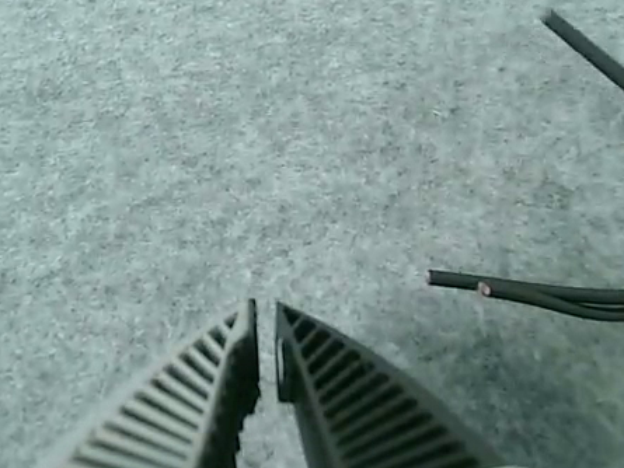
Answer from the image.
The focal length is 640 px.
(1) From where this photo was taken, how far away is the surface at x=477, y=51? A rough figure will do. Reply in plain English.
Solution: The camera is 20 cm from the surface at x=477, y=51.
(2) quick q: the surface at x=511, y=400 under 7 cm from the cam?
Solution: no
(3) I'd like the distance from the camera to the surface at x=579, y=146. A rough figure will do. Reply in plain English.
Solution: About 18 cm.
